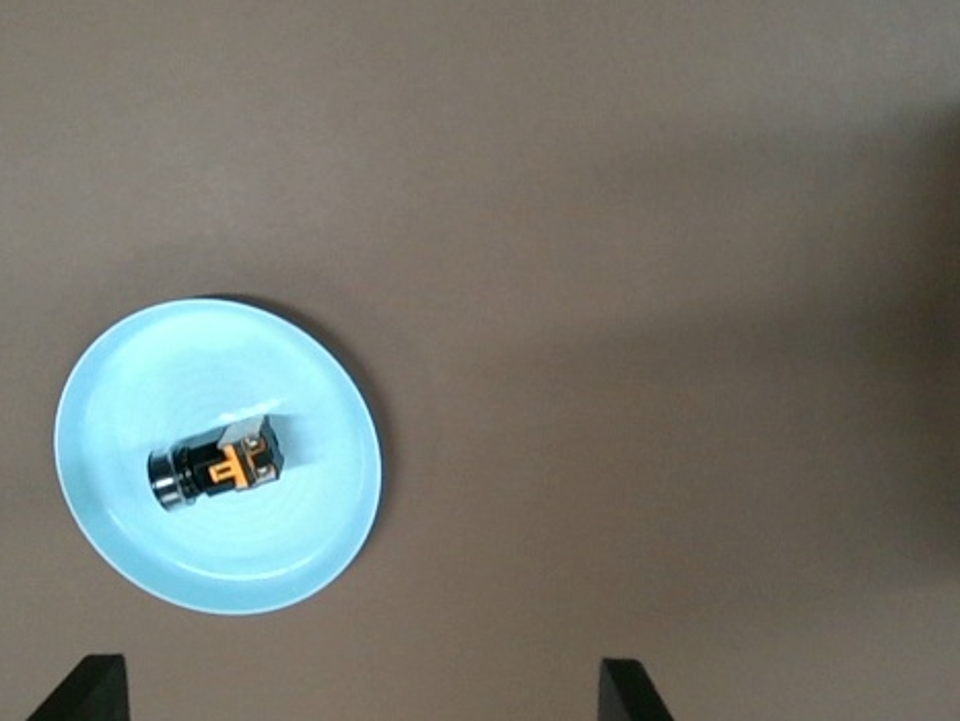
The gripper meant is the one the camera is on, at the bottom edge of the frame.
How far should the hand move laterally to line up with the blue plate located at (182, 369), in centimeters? left by 11.8
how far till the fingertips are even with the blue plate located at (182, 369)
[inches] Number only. 11.0
